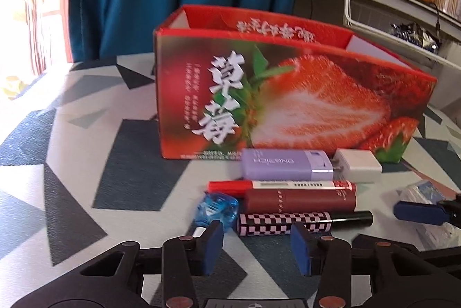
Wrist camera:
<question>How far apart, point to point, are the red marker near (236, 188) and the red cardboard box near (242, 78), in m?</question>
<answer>0.092 m.</answer>
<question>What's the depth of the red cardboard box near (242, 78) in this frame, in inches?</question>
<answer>8.2 in.</answer>
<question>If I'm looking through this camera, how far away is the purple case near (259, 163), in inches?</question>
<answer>9.2 in.</answer>
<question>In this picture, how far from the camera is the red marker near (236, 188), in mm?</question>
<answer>216 mm.</answer>
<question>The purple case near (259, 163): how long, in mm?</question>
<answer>89 mm.</answer>
